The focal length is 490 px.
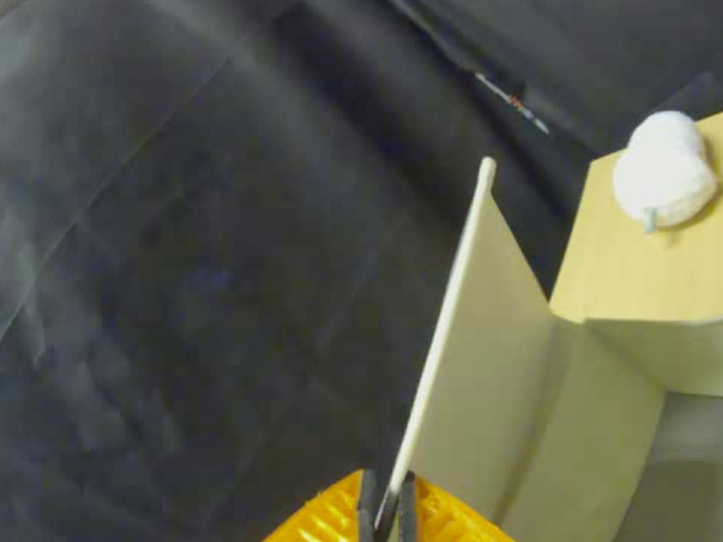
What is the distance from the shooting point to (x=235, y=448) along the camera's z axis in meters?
0.598

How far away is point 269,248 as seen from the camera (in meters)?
0.643

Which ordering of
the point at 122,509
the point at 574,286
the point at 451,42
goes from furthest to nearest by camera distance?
the point at 451,42, the point at 574,286, the point at 122,509

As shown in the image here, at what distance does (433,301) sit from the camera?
2.369 ft

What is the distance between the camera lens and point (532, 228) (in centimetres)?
81.8

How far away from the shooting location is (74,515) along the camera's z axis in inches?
19.72

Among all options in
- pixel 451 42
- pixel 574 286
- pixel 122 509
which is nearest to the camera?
pixel 122 509

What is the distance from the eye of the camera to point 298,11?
2.315 feet

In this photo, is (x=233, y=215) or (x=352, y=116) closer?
(x=233, y=215)

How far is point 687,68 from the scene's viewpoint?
619mm

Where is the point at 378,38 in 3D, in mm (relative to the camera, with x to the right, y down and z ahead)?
(22, -445, 737)

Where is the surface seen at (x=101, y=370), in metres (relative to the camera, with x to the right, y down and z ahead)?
(-0.329, 0.139, 0.549)

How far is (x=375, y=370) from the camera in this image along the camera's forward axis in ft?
2.229

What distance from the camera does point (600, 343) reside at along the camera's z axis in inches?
13.24

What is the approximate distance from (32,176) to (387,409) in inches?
24.21

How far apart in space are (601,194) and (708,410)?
48.7 cm

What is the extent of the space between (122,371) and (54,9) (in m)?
0.636

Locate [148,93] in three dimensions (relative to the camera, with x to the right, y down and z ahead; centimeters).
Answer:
(-29.7, -28.2, 59.7)

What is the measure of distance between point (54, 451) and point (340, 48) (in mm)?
799

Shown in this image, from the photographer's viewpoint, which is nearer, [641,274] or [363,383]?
[641,274]

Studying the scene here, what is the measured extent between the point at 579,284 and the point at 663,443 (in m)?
0.338

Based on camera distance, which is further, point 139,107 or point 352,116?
point 352,116

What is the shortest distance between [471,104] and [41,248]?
72.0 centimetres
